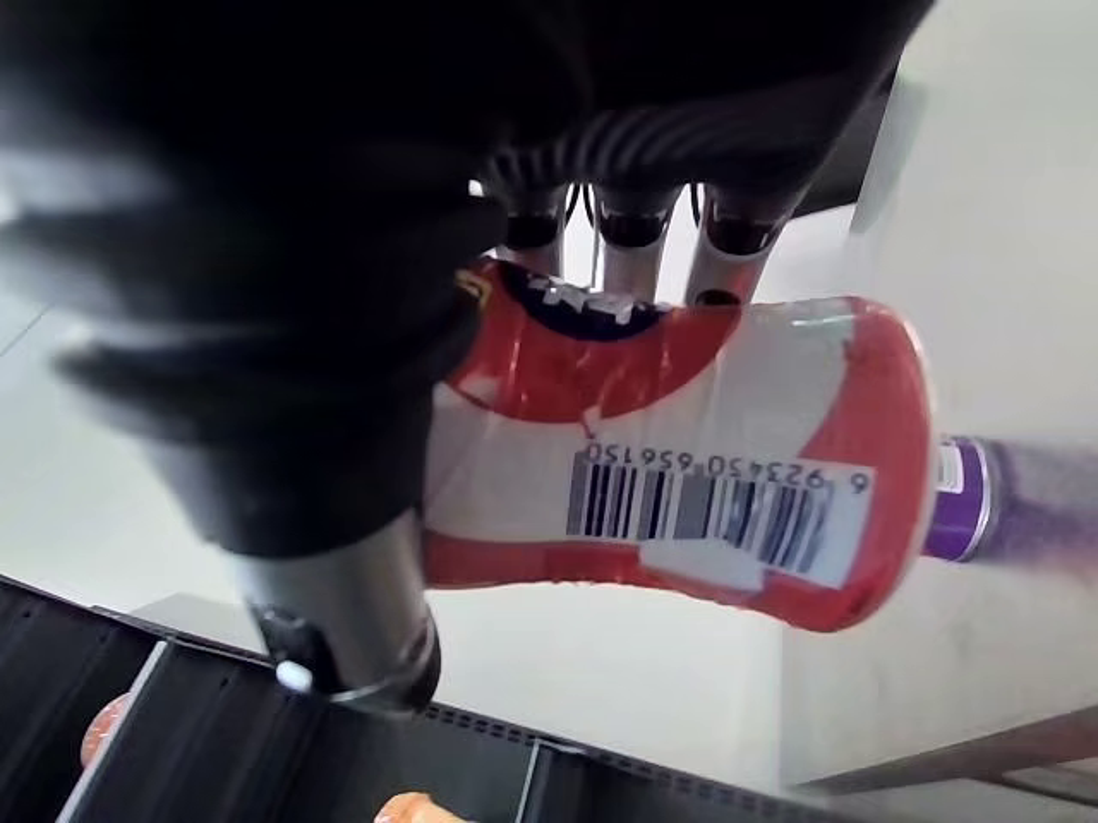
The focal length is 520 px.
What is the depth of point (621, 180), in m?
0.078
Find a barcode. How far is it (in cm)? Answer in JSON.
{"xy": [776, 522], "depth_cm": 9.4}
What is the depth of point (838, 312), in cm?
9.7
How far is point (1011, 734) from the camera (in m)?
0.163
